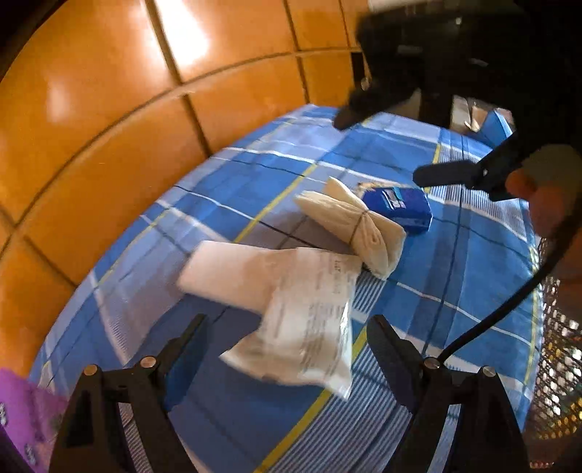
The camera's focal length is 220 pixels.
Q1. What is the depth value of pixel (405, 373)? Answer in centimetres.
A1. 6.6cm

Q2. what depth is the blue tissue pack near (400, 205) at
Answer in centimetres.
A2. 18.8cm

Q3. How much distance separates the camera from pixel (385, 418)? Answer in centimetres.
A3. 10.8cm

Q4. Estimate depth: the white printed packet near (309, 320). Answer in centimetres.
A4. 13.6cm

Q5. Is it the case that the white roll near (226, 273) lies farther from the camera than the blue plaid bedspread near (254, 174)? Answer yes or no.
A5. no

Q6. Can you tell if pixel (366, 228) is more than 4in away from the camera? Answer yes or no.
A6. yes

